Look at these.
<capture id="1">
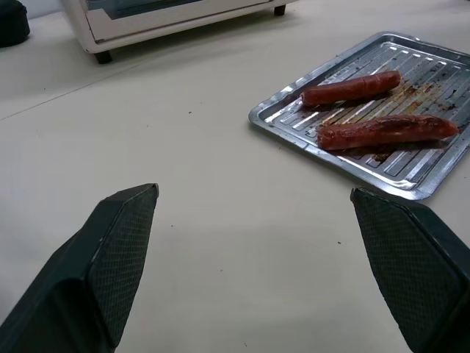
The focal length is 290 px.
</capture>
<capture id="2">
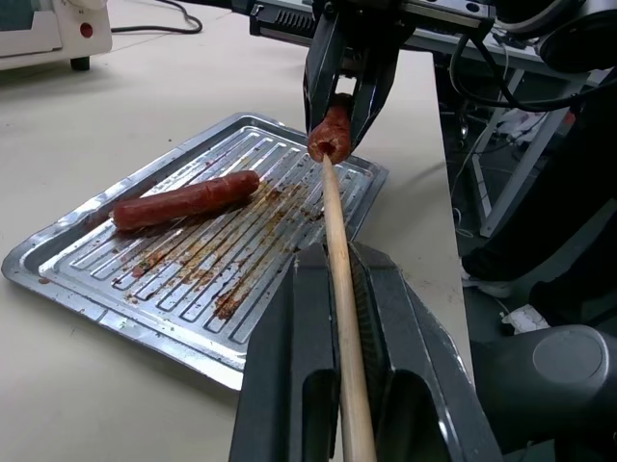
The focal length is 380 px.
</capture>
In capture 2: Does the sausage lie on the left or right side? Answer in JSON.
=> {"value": "left"}
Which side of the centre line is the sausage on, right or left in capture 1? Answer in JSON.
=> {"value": "right"}
